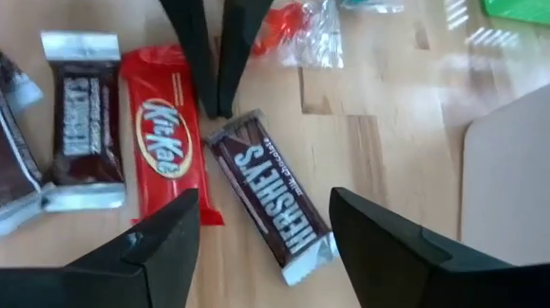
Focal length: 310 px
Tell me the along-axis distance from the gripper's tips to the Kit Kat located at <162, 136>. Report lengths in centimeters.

3.4 cm

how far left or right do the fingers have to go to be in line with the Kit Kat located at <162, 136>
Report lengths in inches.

left: 1.8 in

